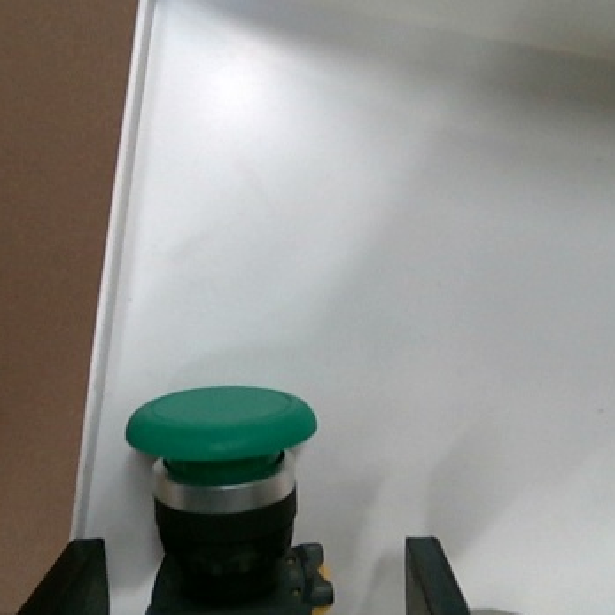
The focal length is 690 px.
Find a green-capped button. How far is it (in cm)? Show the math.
Pixel: (222, 435)
Opposite edges: (126, 435), (311, 435)
Span in the image = 311 - 126 = 185 px
True span ≈ 3.5 cm
Distance = focal length · true span / span in the image = 690 · 3.5 / 185 = 13.1 cm
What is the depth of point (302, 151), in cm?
15.4
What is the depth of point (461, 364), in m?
0.162
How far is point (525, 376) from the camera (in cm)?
16.3
